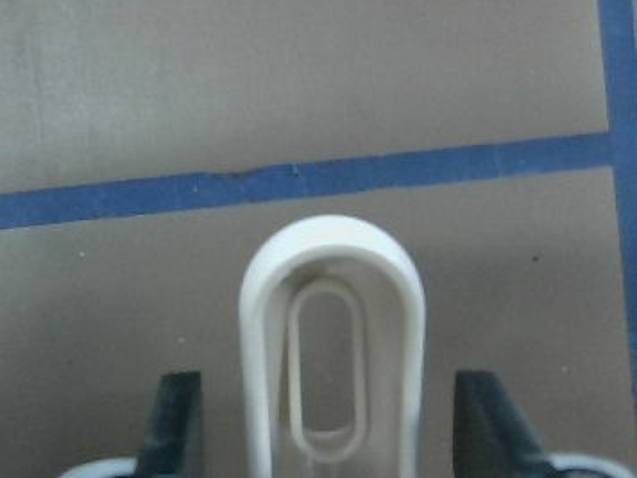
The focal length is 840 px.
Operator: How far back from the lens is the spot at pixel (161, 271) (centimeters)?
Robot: About 23.3 centimeters.
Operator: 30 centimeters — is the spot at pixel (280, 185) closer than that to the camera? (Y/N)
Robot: Y.
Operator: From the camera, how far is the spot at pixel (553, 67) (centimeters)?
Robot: About 23.6 centimeters.
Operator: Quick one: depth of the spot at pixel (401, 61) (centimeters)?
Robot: About 23.3 centimeters.
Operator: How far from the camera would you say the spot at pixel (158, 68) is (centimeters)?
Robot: About 22.9 centimeters.
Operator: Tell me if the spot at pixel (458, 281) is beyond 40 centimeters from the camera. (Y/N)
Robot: N.
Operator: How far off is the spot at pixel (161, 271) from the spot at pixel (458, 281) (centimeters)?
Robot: About 8.3 centimeters.
